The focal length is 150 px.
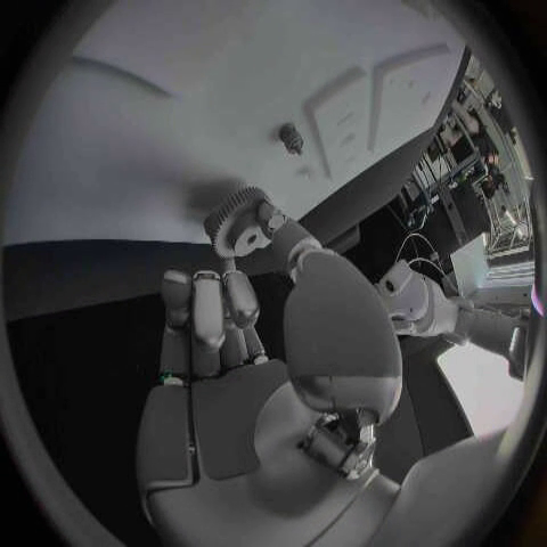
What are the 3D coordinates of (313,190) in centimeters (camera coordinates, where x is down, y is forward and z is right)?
(-9.2, 19.8, 6.2)

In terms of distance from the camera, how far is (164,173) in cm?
7.9

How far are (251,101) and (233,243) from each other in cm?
8.5

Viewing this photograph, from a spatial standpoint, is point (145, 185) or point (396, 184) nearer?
point (145, 185)

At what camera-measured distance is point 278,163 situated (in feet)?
0.410

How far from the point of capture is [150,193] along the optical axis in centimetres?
8.3

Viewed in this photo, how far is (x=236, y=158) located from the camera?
0.331ft

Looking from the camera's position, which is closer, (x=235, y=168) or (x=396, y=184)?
(x=235, y=168)

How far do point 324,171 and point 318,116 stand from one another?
3.38 inches

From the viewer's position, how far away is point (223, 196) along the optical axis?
0.129 meters

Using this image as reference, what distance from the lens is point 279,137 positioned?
9.9 centimetres

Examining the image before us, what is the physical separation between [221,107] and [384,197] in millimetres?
580

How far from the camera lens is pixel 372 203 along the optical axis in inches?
16.34

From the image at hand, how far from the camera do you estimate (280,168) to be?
0.132m

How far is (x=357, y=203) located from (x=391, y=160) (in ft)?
0.504

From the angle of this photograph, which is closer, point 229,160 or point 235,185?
point 229,160

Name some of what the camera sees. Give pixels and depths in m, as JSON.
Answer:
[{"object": "small grey gear", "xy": [234, 218], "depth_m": 0.114}]

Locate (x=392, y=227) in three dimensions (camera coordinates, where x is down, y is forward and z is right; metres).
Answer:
(-0.679, 2.278, 2.300)
